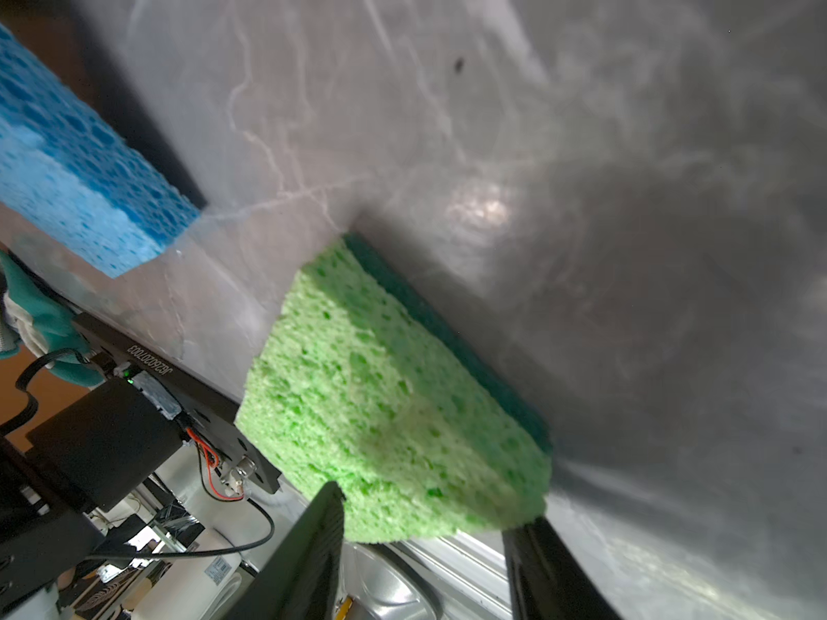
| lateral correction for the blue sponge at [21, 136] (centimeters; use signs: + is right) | -9 |
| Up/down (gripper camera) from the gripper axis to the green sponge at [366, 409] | up |
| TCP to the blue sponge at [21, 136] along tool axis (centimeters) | 3 |
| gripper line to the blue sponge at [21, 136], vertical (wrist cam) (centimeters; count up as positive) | 8 |
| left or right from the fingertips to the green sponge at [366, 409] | left |
